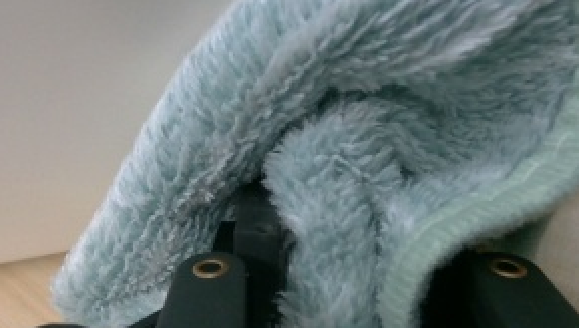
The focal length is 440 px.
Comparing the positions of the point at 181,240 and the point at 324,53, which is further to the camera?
the point at 181,240

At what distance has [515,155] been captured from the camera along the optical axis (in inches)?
2.67

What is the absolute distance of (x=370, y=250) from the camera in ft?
0.245

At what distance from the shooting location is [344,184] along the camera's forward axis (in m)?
0.075

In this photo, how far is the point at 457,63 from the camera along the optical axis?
0.065m

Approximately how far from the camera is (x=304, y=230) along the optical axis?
0.075 m

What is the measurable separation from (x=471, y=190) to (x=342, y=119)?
2.4 centimetres

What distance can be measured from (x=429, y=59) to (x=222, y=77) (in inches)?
1.30

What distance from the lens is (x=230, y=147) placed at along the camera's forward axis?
7.8 centimetres

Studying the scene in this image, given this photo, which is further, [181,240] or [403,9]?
[181,240]

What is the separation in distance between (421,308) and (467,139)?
3.0 centimetres

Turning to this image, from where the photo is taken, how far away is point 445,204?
0.230 ft

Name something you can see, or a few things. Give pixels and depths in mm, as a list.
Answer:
- cloth [411, 79]: 69 mm

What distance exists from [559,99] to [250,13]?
0.049m

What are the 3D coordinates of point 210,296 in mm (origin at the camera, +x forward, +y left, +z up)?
(64, 12, -19)

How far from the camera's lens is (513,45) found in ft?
0.206

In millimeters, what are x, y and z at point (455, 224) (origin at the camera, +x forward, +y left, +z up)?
(67, -26, -9)
